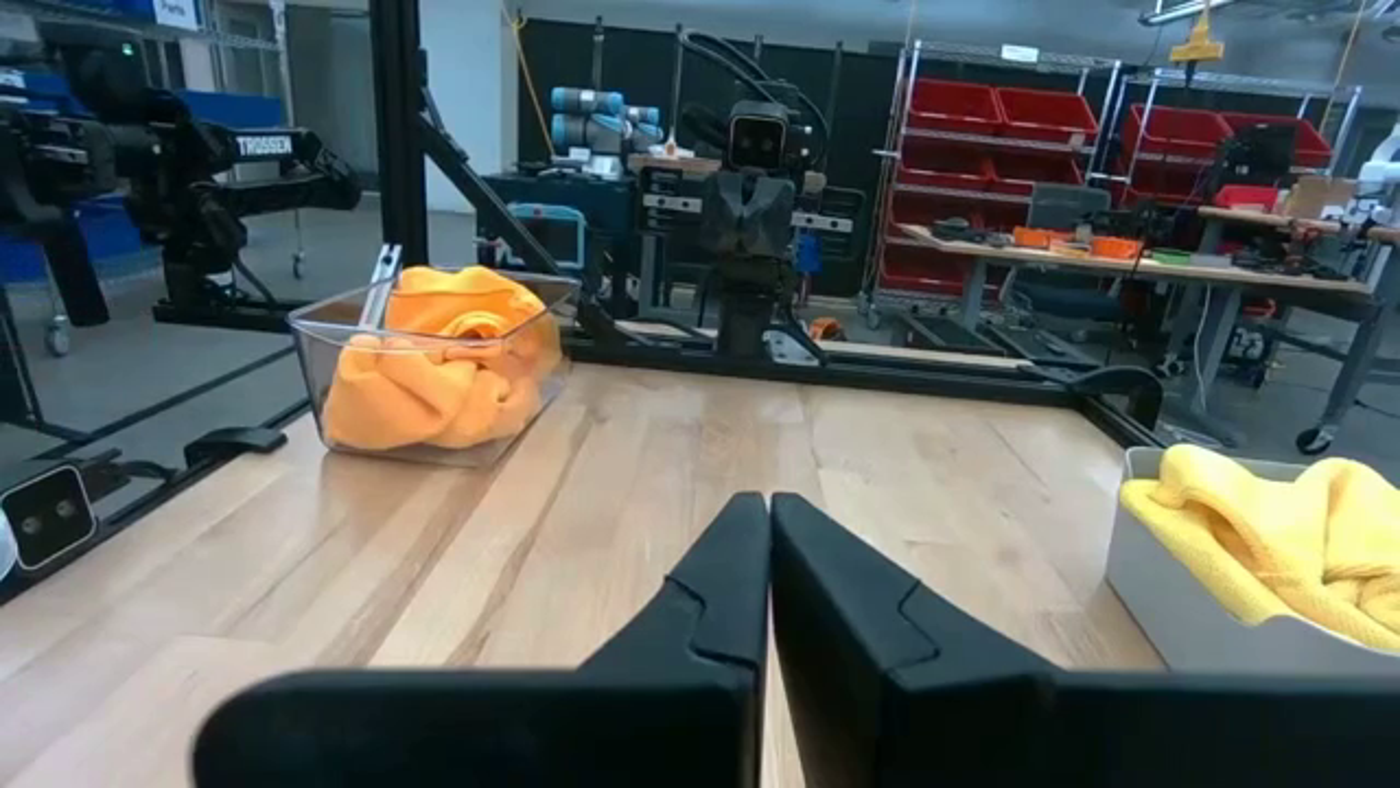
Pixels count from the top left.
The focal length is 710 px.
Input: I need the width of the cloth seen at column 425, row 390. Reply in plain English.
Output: Edge to edge, the cloth seen at column 425, row 390 spans 17.1 centimetres.
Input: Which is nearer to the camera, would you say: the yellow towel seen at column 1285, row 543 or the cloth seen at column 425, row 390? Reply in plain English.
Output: Weighing the yellow towel seen at column 1285, row 543 against the cloth seen at column 425, row 390 for camera distance, the nearer is the yellow towel.
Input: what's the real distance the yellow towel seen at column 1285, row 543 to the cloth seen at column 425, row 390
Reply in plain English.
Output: A straight line from the yellow towel seen at column 1285, row 543 to the cloth seen at column 425, row 390 would be 49.5 centimetres long.
